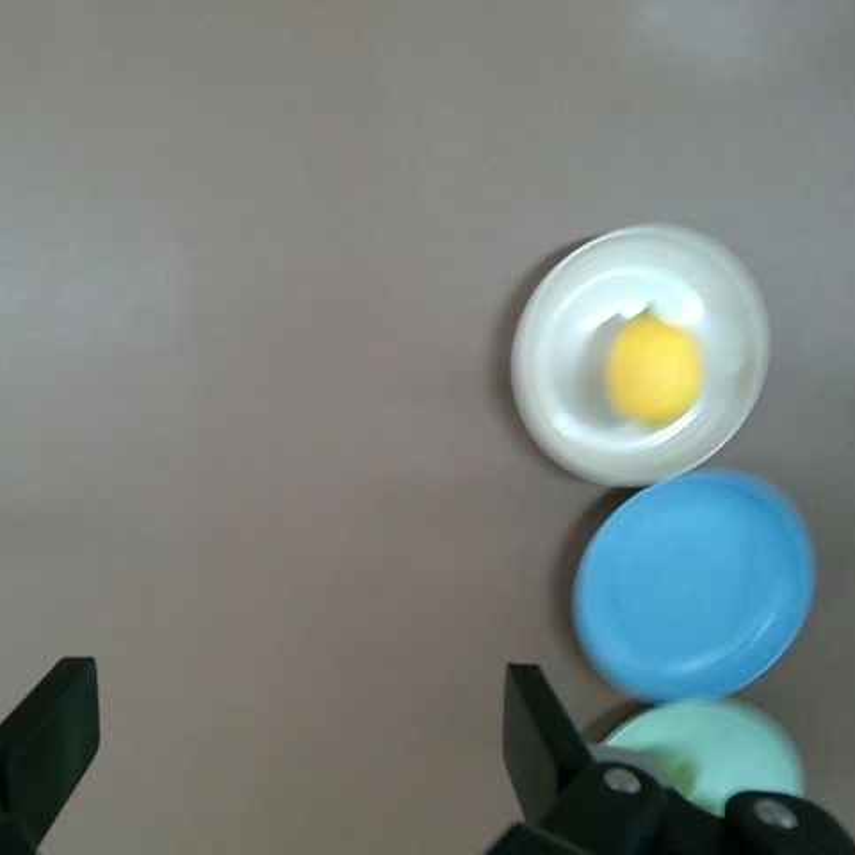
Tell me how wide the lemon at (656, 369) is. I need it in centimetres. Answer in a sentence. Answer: The width across the lemon at (656, 369) works out to 7.4 cm.
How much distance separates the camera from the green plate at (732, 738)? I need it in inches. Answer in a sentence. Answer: The distance between the lens and the green plate at (732, 738) is 23.8 in.
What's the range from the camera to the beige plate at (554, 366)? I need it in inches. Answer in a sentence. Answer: The beige plate at (554, 366) sits 21.5 in from the camera.
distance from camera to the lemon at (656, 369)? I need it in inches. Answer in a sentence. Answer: The camera sees the lemon at (656, 369) at a depth of 19.5 in.
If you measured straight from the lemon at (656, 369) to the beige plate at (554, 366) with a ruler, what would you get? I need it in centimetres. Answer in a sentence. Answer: The distance separating the lemon at (656, 369) and the beige plate at (554, 366) is roughly 7.7 cm.
